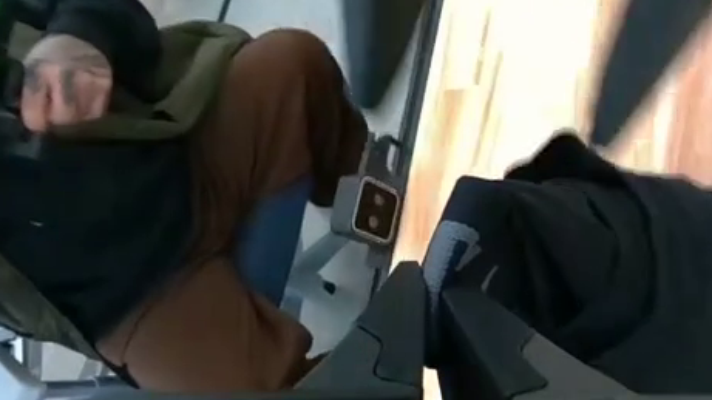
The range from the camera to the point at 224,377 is 81.2 cm.
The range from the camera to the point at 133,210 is 77.6 cm.
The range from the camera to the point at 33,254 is 72.8 cm.
